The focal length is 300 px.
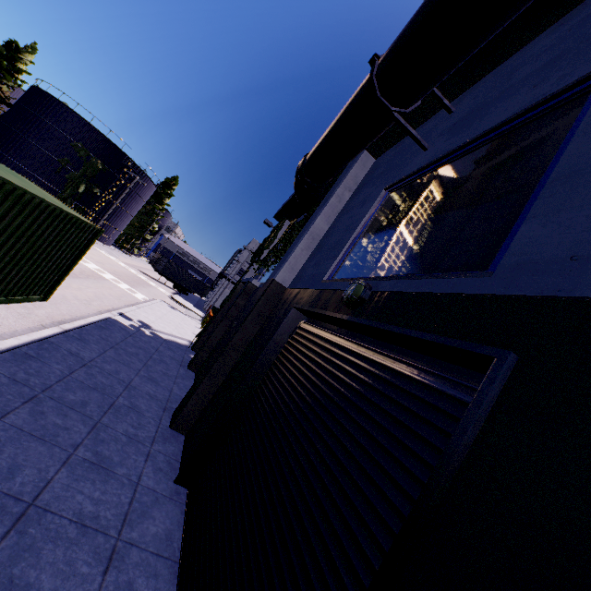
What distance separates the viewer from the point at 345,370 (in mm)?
3961

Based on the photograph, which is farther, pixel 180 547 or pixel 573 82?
pixel 180 547

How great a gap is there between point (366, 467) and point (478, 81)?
23.4ft

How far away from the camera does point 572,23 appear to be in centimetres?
403

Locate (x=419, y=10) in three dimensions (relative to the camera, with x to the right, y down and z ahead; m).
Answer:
(1.82, -4.17, 4.32)

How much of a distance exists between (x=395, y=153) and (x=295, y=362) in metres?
6.02

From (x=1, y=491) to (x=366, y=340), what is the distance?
5231 mm

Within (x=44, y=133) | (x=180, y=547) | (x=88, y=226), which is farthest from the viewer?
(x=44, y=133)

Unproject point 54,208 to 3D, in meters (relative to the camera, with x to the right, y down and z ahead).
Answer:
(-4.72, -1.71, 5.78)

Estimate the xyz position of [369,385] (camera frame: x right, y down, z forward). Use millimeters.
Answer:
(848, 1027, 3369)

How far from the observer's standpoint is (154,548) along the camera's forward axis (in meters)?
4.48

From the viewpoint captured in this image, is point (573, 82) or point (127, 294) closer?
point (573, 82)

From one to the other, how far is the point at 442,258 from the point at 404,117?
577cm

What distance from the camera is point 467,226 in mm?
3426

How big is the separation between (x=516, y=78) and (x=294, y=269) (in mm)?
5996

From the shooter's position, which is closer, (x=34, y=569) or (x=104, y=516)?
(x=34, y=569)

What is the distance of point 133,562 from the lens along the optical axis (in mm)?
4094

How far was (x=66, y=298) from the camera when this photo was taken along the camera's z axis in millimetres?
13039

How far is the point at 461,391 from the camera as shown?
7.90 feet

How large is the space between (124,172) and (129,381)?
42.6 meters

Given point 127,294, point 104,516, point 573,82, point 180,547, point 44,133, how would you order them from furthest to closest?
point 44,133 → point 127,294 → point 180,547 → point 104,516 → point 573,82

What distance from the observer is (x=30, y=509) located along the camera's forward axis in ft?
12.8

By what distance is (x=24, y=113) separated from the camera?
3622 centimetres
